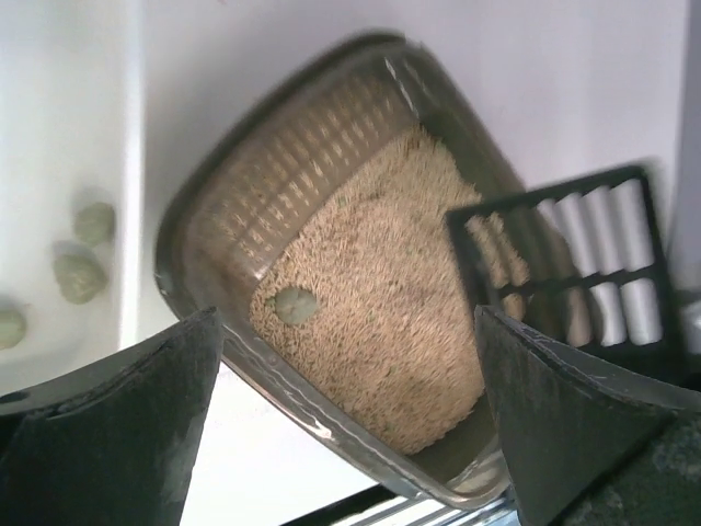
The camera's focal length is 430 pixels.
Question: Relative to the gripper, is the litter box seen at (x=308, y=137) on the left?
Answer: yes

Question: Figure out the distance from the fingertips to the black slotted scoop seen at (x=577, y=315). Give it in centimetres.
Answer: About 13.9 centimeters straight-line.

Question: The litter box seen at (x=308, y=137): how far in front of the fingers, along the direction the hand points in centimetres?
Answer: 15.8 centimeters.

